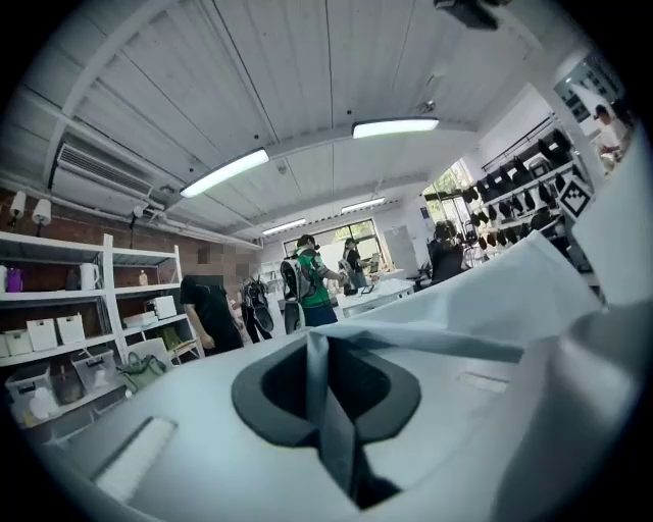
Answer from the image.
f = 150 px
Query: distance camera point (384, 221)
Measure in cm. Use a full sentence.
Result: From where the picture was taken, point (384, 221) is about 536.5 cm away.
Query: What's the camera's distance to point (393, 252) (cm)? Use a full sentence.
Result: The depth of point (393, 252) is 518.2 cm.
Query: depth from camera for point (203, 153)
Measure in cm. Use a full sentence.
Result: Along the camera's viewing axis, point (203, 153) is 141.1 cm out.
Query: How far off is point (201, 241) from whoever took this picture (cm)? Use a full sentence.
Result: From the viewpoint of this photo, point (201, 241) is 307.6 cm away.
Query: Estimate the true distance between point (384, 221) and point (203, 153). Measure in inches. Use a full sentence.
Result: Point (384, 221) and point (203, 153) are 214.1 in apart.
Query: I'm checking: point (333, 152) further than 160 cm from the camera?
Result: Yes
